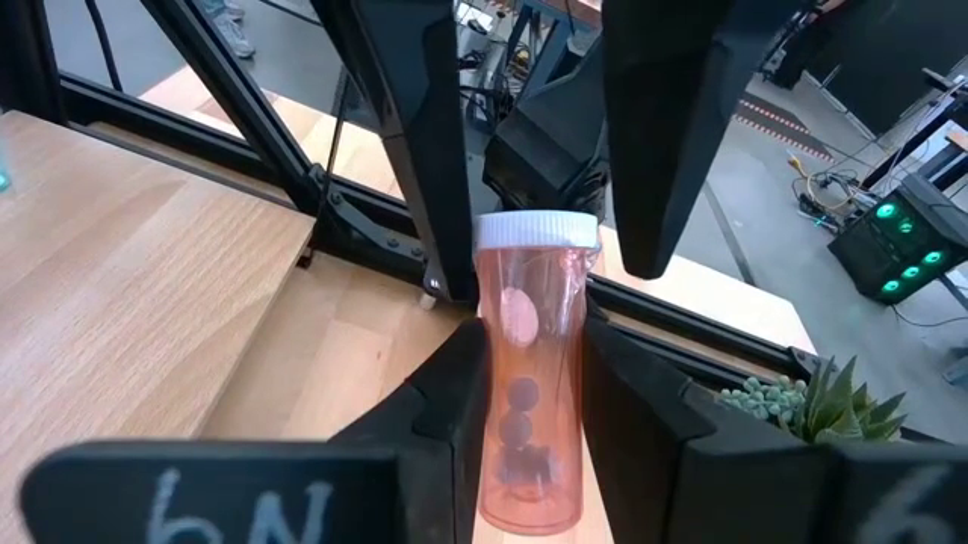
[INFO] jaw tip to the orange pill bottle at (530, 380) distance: 1.6 cm.
